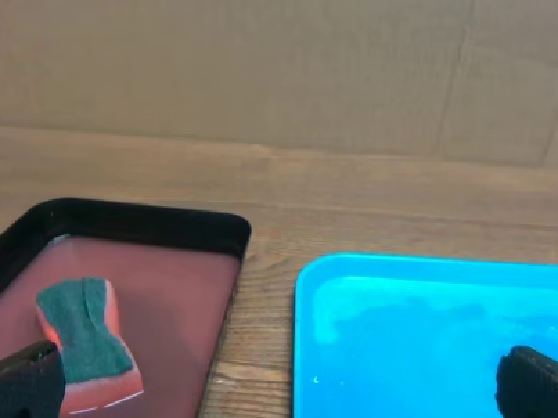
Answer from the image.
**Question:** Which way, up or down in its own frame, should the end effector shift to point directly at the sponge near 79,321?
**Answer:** In the gripper's frame, the vertical direction toward the sponge near 79,321 is down.

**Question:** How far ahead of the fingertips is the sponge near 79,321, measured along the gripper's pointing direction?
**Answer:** The along-axis distance from the fingertips to the sponge near 79,321 works out to 15.2 centimetres.

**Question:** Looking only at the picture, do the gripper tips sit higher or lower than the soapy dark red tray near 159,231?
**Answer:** The gripper tips are lower in the picture.

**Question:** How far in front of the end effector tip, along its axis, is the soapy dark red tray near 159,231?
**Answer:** Measured along the approach axis, the fingertips are short of the soapy dark red tray near 159,231 by 27.1 centimetres.

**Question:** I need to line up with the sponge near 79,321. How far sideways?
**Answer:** The arm's lateral step to align the jaws with the sponge near 79,321 is 12.8 centimetres to the left.

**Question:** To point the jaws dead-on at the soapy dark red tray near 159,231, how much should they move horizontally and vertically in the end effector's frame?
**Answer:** To center the soapy dark red tray near 159,231 on the tool axis, the gripper moves 10.7 centimetres to the left and 11.9 centimetres down.

